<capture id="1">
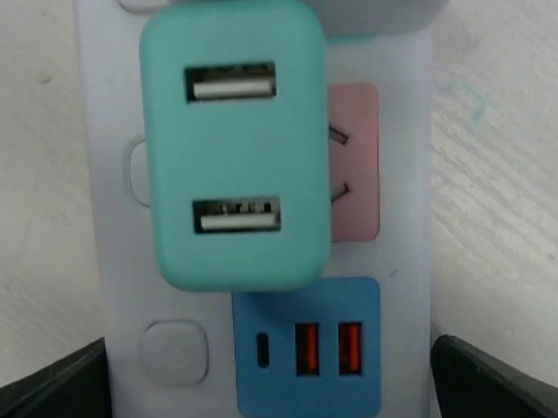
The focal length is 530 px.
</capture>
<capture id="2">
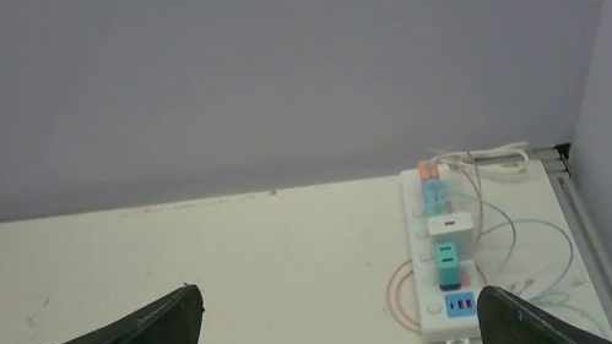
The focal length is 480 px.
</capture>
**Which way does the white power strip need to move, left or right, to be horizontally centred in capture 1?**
Right

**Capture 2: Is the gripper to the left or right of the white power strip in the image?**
Left

